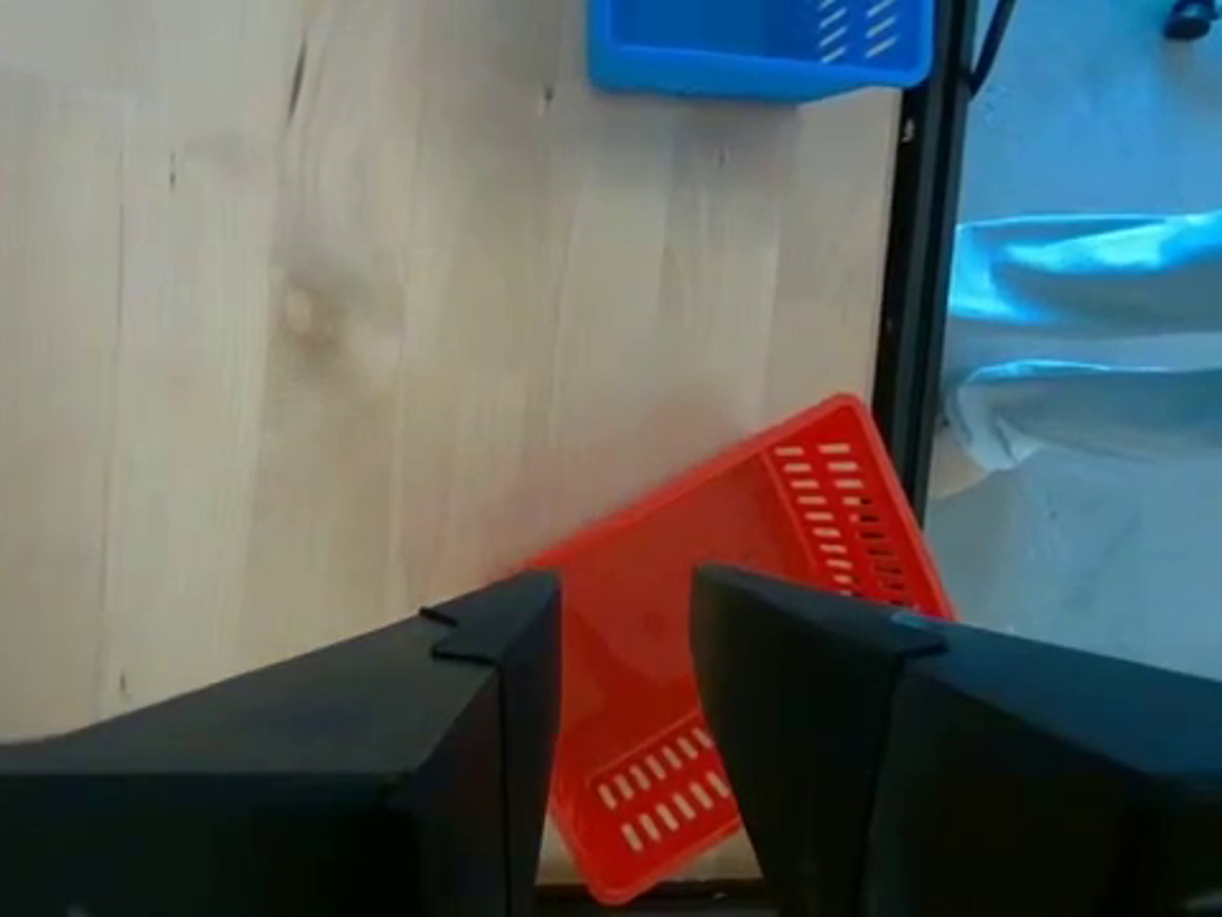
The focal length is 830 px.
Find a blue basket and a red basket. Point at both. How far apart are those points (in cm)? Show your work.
Blue basket: pixel (821, 42), depth ~ 30.5 cm
Red basket: pixel (785, 510), depth ~ 32.7 cm
Gap across the image ~ 17.6 cm
Depth gap = 32.7 - 30.5 = 2.2 cm
Total distance = sqrt(gap across the image**2 + depth gap**2) = sqrt(17.6**2 + 2.2**2) = 17.7 cm
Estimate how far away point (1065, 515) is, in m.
1.266
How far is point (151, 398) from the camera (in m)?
0.274
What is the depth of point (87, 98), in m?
0.262
